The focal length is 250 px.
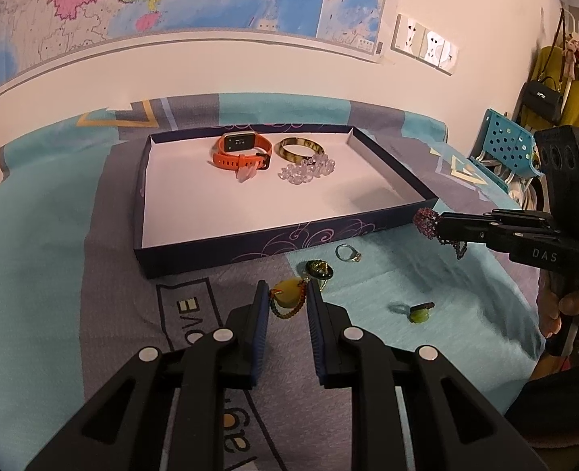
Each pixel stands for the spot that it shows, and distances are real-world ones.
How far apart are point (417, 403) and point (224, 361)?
63 millimetres

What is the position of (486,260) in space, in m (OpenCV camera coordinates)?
(0.242, 0.034, 0.232)

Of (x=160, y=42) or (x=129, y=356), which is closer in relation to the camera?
(x=129, y=356)

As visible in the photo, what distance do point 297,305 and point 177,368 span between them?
71 millimetres

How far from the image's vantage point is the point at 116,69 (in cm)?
24.0

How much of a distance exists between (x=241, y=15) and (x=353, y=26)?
0.21 m

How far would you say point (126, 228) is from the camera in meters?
0.18

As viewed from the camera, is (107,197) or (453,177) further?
(453,177)

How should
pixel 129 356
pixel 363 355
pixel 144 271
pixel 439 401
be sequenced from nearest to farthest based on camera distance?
pixel 439 401 < pixel 363 355 < pixel 129 356 < pixel 144 271

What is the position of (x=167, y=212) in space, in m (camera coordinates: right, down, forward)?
(-0.110, -0.020, 0.204)

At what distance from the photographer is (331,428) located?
0.11 metres

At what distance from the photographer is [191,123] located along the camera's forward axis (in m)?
0.34

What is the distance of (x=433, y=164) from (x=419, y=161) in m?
0.04

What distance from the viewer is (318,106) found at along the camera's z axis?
0.41 meters

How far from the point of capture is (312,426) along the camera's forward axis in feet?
0.36

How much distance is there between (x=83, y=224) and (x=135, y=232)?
0.307 ft

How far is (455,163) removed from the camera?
17.02 inches

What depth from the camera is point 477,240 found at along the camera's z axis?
15.3 cm

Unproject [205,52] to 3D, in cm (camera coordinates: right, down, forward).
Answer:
(-12.9, -27.8, 28.7)

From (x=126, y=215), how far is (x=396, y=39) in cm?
56.4

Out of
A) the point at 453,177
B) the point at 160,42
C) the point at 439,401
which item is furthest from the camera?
the point at 453,177

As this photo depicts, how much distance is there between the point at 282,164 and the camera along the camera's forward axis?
0.29 meters
